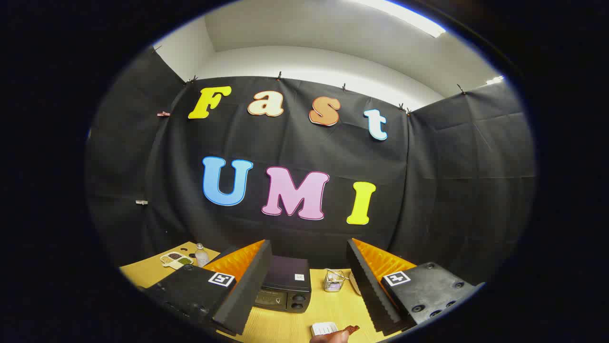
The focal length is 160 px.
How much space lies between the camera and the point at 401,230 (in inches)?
35.46

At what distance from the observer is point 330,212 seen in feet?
2.876

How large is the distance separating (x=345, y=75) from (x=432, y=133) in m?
0.930

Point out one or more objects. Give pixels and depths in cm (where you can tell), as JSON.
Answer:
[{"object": "small wire basket", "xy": [334, 280]}, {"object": "clear bottle", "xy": [201, 255]}, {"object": "white dish", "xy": [354, 284]}, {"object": "small white plate", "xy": [324, 328]}, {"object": "wooden table", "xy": [285, 326]}, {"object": "black toaster oven", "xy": [285, 286], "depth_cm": 33.8}]

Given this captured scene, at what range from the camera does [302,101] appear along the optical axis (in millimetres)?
930

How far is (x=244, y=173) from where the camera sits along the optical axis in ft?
2.734

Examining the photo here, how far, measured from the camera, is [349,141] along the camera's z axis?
0.946m

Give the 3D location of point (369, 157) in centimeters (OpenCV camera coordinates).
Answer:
(39.6, -15.3, 95.5)

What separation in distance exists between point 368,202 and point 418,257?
22.93 inches

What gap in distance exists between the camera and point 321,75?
1.039 metres

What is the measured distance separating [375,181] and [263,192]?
2.252 feet

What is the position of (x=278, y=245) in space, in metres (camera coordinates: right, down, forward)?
(-0.177, 0.446, 0.815)

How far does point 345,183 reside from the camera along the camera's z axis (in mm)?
907

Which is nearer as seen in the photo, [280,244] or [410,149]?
[280,244]

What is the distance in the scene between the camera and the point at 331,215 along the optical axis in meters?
0.875

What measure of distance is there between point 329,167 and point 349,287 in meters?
0.761

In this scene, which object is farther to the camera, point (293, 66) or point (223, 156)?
point (293, 66)
